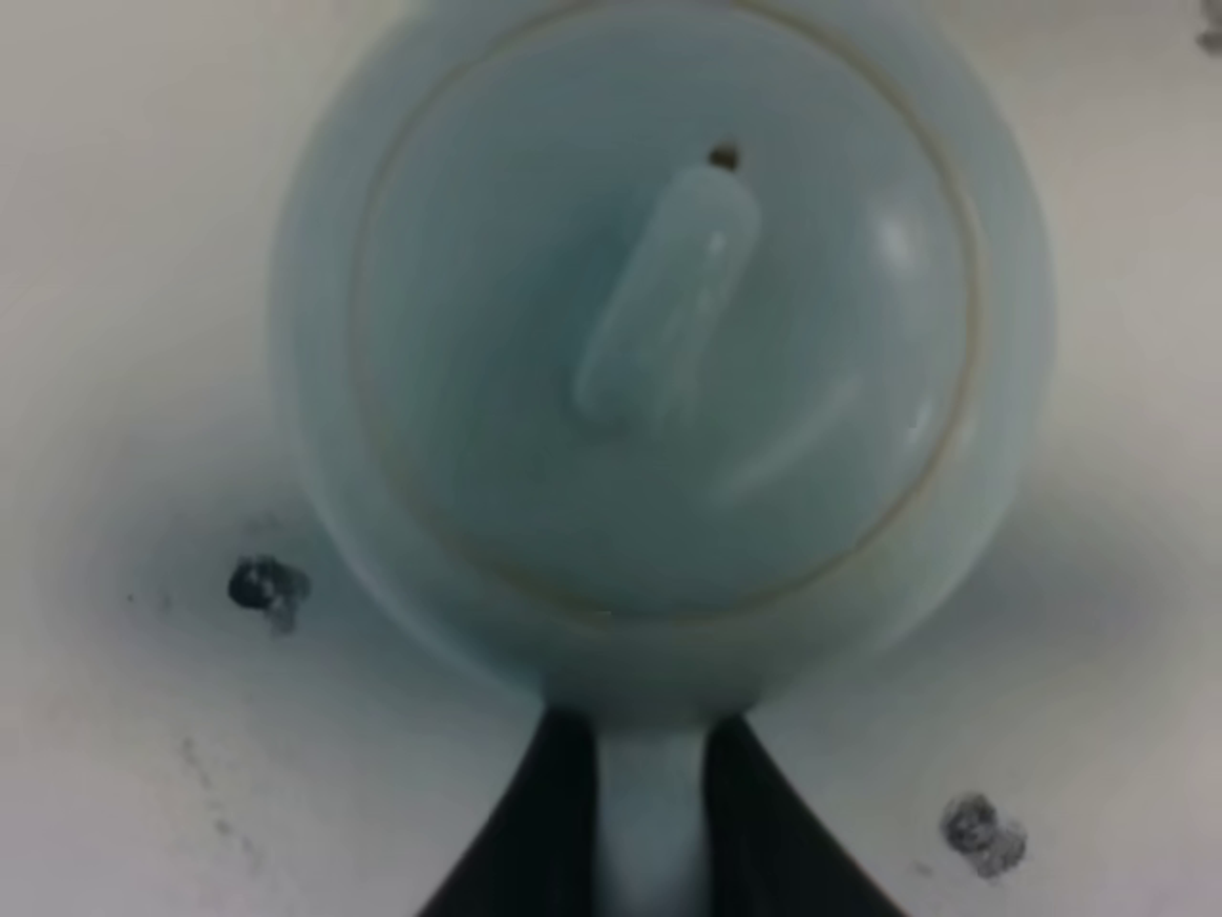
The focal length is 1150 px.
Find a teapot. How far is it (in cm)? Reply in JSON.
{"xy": [638, 440], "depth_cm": 15.2}
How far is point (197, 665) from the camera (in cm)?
17.2
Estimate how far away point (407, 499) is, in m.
0.157
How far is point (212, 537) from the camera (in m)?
0.169
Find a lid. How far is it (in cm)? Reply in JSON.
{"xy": [562, 201], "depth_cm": 14.9}
